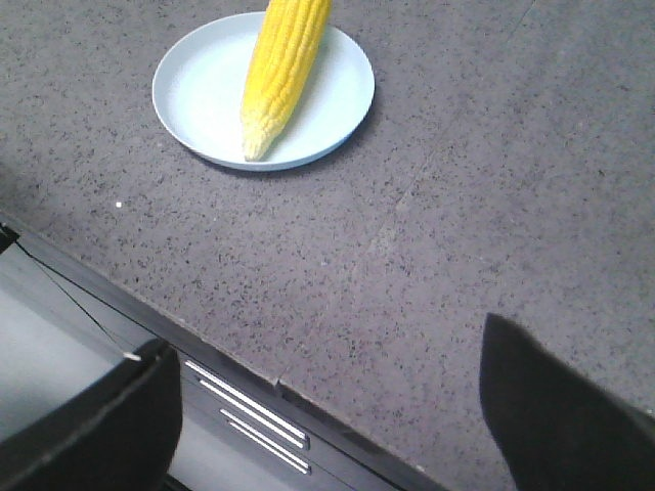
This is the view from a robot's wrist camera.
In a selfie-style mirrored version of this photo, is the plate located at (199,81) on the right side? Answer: Yes
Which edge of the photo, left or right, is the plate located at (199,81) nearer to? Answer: Left
